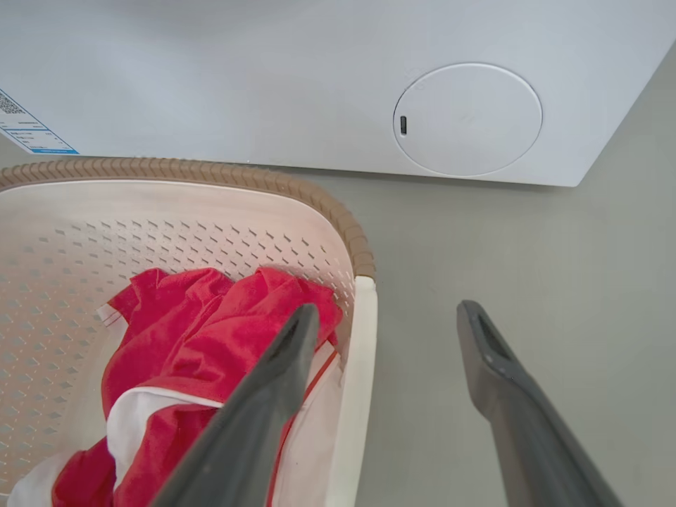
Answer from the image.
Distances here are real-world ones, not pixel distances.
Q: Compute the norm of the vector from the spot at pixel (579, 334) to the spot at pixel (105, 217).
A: 38.2cm.
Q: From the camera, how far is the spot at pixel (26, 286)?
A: 25.7cm.
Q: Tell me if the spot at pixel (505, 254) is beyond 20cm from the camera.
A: Yep.
